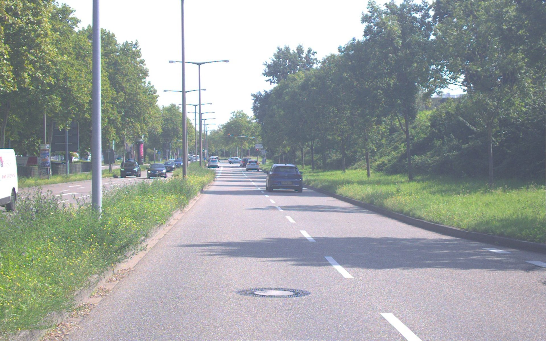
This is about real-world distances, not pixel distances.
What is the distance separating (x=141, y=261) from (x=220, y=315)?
5387 mm

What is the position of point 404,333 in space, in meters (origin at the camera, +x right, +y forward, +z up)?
(1.19, 8.69, -1.48)

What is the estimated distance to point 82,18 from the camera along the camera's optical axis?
6242 centimetres

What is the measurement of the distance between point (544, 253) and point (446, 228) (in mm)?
5070

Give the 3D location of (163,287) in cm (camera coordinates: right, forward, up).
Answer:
(-130, 1181, -145)

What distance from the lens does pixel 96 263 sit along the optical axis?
10.5 m

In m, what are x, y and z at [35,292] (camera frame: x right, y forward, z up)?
(-2.18, 9.03, -1.15)

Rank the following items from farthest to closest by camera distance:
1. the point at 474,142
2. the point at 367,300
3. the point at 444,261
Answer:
the point at 474,142 > the point at 444,261 > the point at 367,300

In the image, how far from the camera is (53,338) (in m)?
8.18

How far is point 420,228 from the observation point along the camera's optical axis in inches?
917

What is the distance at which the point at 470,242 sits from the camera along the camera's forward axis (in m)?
19.6

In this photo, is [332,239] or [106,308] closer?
[106,308]

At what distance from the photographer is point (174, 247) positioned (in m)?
17.0

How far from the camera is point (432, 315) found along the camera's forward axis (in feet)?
32.2

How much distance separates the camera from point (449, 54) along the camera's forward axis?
108ft

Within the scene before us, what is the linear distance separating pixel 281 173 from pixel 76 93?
21.1 metres

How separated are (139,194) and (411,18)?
24054 millimetres

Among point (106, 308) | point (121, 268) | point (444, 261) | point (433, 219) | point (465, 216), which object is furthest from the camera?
point (433, 219)

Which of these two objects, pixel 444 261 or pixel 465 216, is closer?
pixel 444 261

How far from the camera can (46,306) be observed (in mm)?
8674

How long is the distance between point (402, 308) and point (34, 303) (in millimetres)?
3909

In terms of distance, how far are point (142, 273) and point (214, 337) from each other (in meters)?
4.88
